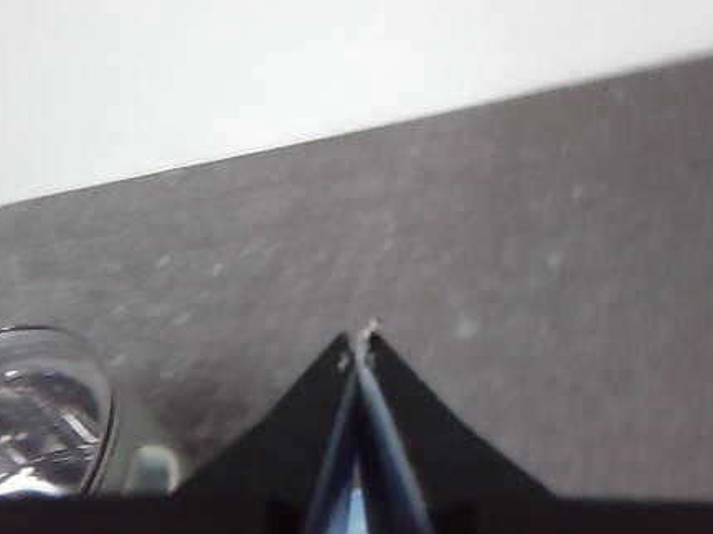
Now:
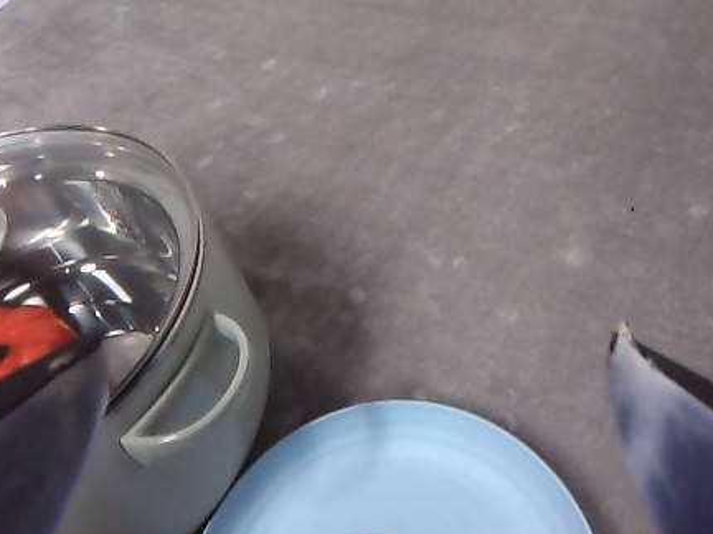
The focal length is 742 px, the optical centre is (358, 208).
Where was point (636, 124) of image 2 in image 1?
[487, 211]
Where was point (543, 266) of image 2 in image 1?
[443, 345]
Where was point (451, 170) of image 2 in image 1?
[344, 294]
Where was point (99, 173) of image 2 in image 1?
[12, 372]
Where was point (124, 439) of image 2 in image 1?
out of view
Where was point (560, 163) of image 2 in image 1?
[434, 260]
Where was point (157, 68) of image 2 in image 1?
[58, 296]
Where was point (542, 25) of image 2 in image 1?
[391, 162]
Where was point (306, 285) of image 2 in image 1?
[236, 434]
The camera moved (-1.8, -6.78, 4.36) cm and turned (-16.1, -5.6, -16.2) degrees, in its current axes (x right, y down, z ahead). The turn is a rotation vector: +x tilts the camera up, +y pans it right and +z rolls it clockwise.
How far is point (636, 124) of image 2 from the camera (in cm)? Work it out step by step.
In image 1: (487, 211)
Lens distortion: small
Corrected for the turn = (487, 211) rotated by (16.1, 5.6, 16.2) degrees = (592, 47)
Shift in y = 47 - 124 = -77 px
Pixels from centre = 47 - 208 = -161 px
Depth = (focal length * move down - pixels from centre * move ahead) / shift = (742 * (-6.78) - (-161) * 4.36) / (-77) = (-5030.76 - (-701.96)) / (-77) = -4328.8 / (-77) = 56.2 cm
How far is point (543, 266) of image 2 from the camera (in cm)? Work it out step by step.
In image 1: (443, 345)
Lens distortion: small
Corrected for the turn = (443, 345) rotated by (16.1, 5.6, 16.2) degrees = (503, 166)
Shift in y = 166 - 266 = -100 px
Pixels from centre = 166 - 208 = -42 px
Depth = (focal length * move down - pixels from centre * move ahead) / shift = (742 * (-6.78) - (-42) * 4.36) / (-100) = (-5030.76 - (-183.12)) / (-100) = -4847.64 / (-100) = 48.5 cm
